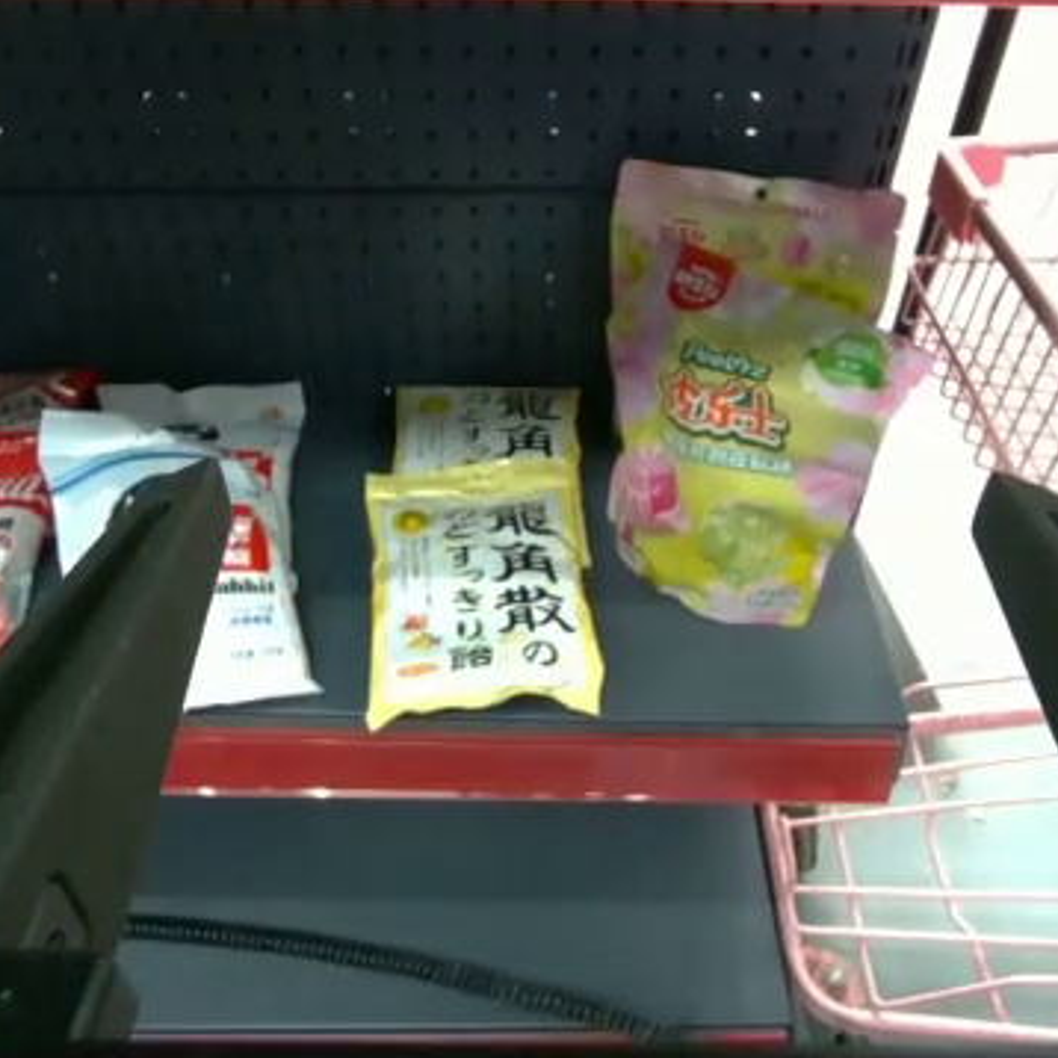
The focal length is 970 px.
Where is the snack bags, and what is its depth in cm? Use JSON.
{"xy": [477, 557], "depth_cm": 56.7}
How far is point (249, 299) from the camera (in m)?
0.66
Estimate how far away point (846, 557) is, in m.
0.61
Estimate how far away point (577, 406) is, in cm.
69.2
